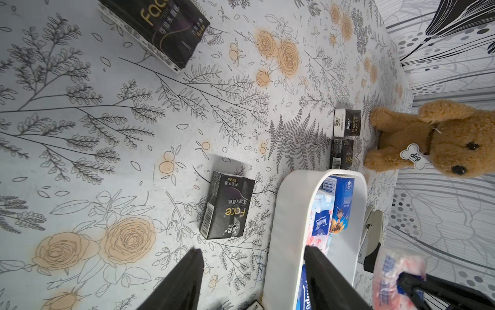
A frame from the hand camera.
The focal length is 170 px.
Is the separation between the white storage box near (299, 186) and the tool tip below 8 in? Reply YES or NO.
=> YES
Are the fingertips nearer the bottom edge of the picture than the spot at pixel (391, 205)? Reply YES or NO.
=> YES.
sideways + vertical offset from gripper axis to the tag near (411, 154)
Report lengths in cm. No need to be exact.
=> In the gripper's frame, pointing the fingers straight at the tag near (411, 154) calls for a shift of 35 cm right and 8 cm down.
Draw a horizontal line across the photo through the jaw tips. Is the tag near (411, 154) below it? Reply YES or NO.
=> NO.
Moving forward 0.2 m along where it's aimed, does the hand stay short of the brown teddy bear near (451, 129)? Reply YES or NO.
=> YES
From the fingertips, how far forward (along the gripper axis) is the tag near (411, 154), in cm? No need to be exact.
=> Close to 27 cm.
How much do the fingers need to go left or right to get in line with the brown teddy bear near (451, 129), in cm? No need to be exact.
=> Close to 37 cm right.
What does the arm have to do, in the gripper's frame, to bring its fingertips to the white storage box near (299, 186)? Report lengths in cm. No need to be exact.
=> It's 6 cm right, 4 cm down and 12 cm forward in the gripper's frame.
